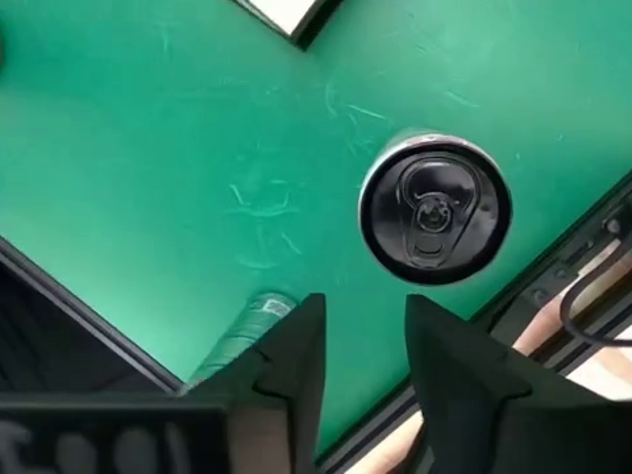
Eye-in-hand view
<question>If the robot grabbed at the view's centre and missed the dark can at (435, 203), which way should the next attempt move, right or left?</question>
<answer>right</answer>
<question>Suppose the green can at (267, 307) and the dark can at (435, 203) trade spots. Would the green can at (267, 307) then be the one farther left in the image?</question>
<answer>no</answer>
<question>Suppose a radar at the camera lens pinged once. Would the echo off the dark can at (435, 203) arrive before the echo off the green can at (267, 307)?</question>
<answer>yes</answer>
<question>Using a depth slice that isolates whichever of the dark can at (435, 203) and the green can at (267, 307) is nearer, would the slice contain the green can at (267, 307)?</question>
<answer>no</answer>
